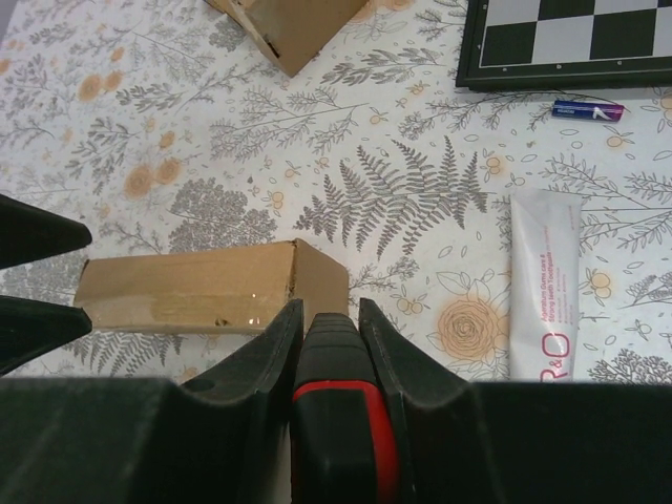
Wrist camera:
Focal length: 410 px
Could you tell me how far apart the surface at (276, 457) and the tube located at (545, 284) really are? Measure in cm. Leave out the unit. 22.2
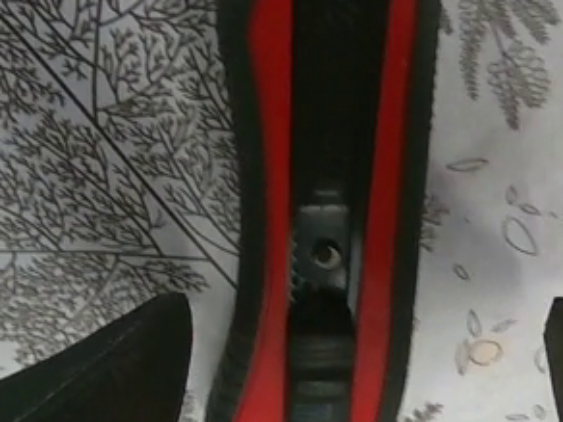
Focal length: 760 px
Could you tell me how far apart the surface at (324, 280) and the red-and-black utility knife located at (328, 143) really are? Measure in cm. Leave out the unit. 2.8
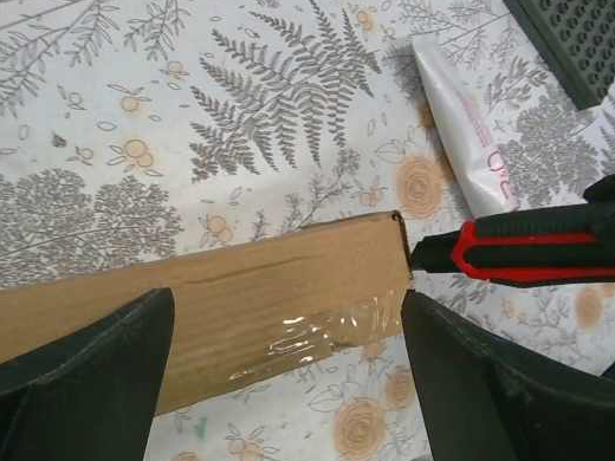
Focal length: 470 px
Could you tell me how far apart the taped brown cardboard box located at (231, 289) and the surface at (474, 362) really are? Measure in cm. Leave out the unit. 9.7
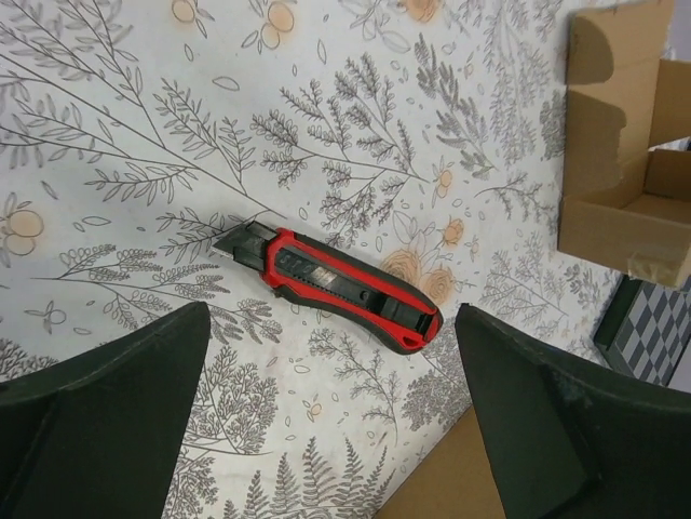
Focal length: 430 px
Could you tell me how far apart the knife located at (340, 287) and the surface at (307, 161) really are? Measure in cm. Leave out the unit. 6.5
